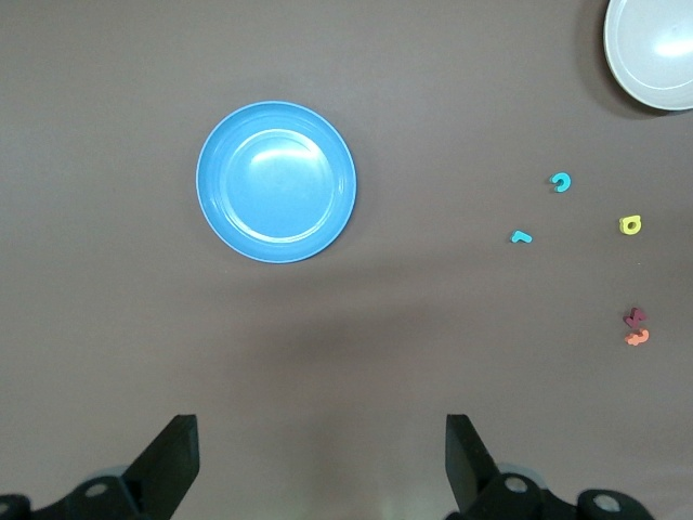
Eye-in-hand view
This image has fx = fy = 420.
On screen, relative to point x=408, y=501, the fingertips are higher.
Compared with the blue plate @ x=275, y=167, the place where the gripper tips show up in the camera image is lower.
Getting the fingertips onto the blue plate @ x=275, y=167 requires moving 3.3 inches to the left, 6.0 inches up and 15.1 inches forward.
